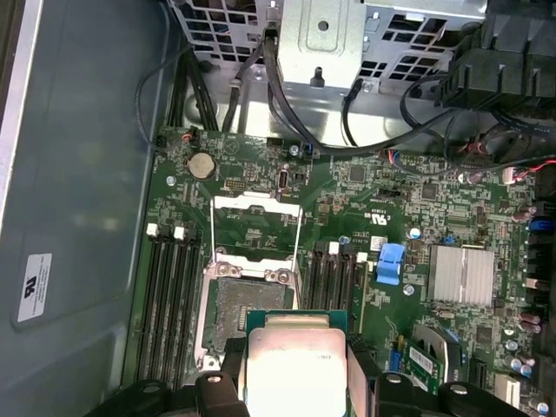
Seen from the camera, the green motherboard seen at (364, 225) lies at a depth of 10.6 in.
The cpu cover seen at (257, 201) lies at roughly 10.7 in from the camera.
The spot at (129, 336) and the cpu cover seen at (257, 201) are 5.6 in apart.
